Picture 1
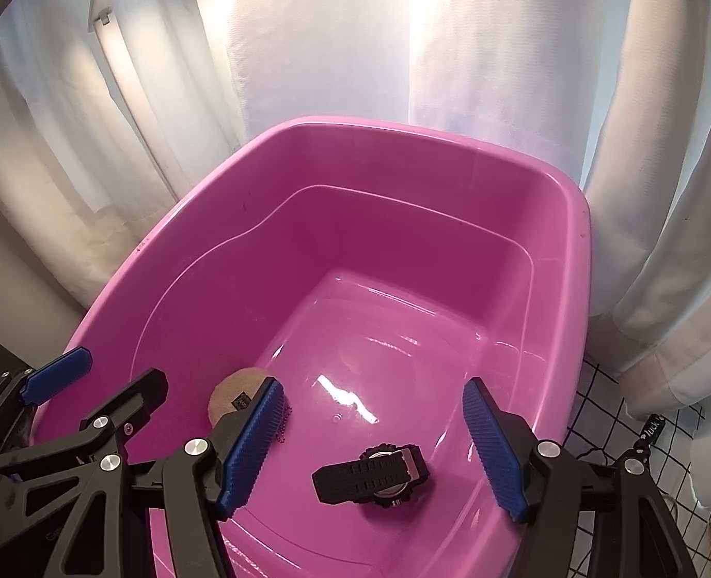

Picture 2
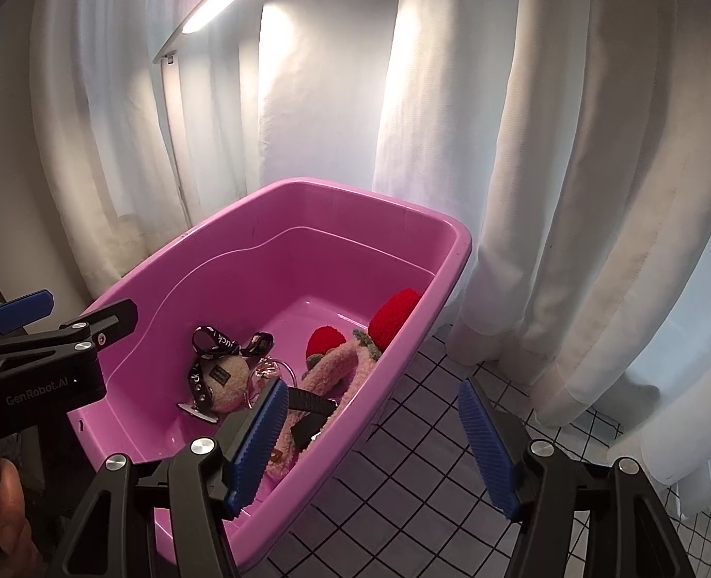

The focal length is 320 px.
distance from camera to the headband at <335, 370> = 0.343 m
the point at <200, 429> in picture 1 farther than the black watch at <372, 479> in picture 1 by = 0.069 m
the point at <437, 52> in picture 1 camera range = 0.164 m
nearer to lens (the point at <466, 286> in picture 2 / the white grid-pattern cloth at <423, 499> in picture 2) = the white grid-pattern cloth at <423, 499> in picture 2
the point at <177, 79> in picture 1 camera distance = 0.330 m
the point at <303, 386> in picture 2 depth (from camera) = 0.343 m
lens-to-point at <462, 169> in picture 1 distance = 0.201 m
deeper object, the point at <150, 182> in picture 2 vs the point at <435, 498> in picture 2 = the point at <150, 182> in picture 2
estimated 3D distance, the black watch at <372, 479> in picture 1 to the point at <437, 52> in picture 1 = 0.291 m
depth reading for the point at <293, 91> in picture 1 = 0.245 m
